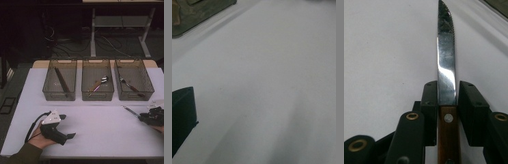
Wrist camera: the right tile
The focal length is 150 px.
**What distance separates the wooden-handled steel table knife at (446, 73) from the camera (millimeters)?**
102 mm

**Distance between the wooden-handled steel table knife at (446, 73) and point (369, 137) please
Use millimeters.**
63 mm

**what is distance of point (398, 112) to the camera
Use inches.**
4.3 in

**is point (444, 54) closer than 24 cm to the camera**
yes

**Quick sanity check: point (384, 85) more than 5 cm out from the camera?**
yes

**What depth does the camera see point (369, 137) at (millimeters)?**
59 mm

